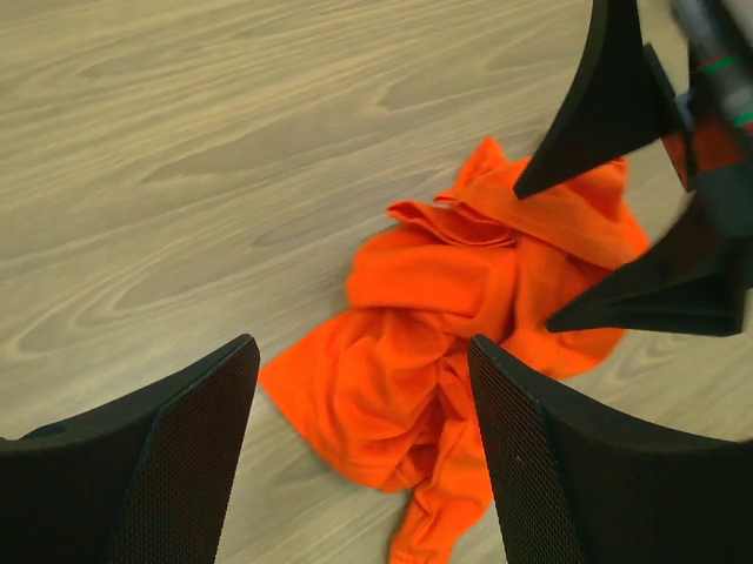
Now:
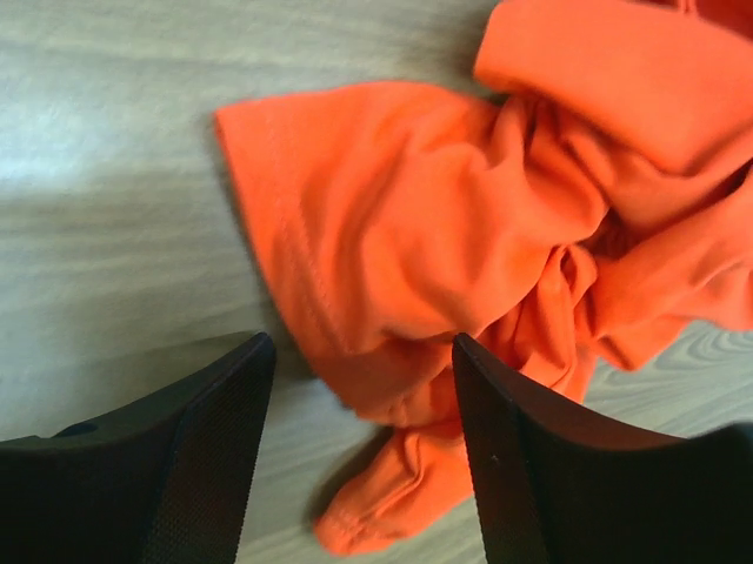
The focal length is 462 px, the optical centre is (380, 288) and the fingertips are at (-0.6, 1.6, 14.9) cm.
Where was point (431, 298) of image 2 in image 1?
[377, 416]
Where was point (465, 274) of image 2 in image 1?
[383, 399]
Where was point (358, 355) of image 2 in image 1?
[355, 459]
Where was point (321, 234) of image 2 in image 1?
[317, 407]
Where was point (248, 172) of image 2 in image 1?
[279, 393]
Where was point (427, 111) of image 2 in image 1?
[343, 329]
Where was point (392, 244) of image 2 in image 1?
[347, 398]
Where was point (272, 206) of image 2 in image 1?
[294, 403]
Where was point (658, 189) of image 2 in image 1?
[464, 322]
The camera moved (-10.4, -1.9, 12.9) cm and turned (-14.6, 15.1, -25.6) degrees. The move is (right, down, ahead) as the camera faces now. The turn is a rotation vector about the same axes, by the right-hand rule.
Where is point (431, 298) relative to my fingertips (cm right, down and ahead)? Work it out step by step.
Match in image 1: (377, 416)
Lens distortion: small
Corrected for the turn = (377, 416) rotated by (14.6, -15.1, 25.6) degrees = (227, 260)
Shift in x = 227 − 431 = -204 px
Pixels from centre = 227 − 380 = -153 px
Depth = (focal length × move right − pixels from centre × move ahead) / shift = (462 × (-10.4) − (-153) × 12.9) / (-204) = (-4804.8 − (-1973.7)) / (-204) = -2831.1 / (-204) = 13.9 cm
Right of the camera = (x − centre x) × depth / focal length = (431 − 380) × 13.9 / 462 = 1.5 cm
Down from the camera = (y − centre y) × depth / focal length = (298 − 288) × 13.9 / 462 = 0.3 cm
From the fingertips = (right, down, depth) − fingertips = (1.5, 0.3, 13.9) − (-0.6, 1.6, 14.9) = (2.1, -1.3, -1.0) cm
Would closing now pinch that exact spot? maybe
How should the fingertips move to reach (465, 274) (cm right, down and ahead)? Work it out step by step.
Match in image 1: (383, 399)
Lens distortion: small
Corrected for the turn = (383, 399) rotated by (14.6, -15.1, 25.6) degrees = (240, 247)
Shift in x = 240 − 465 = -225 px
Pixels from centre = 240 − 380 = -140 px
Depth = (focal length × move right − pixels from centre × move ahead) / shift = (462 × (-10.4) − (-140) × 12.9) / (-225) = (-4804.8 − (-1806)) / (-225) = -2998.8 / (-225) = 13.3 cm
Right of the camera = (x − centre x) × depth / focal length = (465 − 380) × 13.3 / 462 = 2.4 cm
Down from the camera = (y − centre y) × depth / focal length = (274 − 288) × 13.3 / 462 = -0.4 cm
From the fingertips = (right, down, depth) − fingertips = (2.4, -0.4, 13.3) − (-0.6, 1.6, 14.9) = (3.0, -2.0, -1.6) cm
Would closing now pinch that exact spot? no
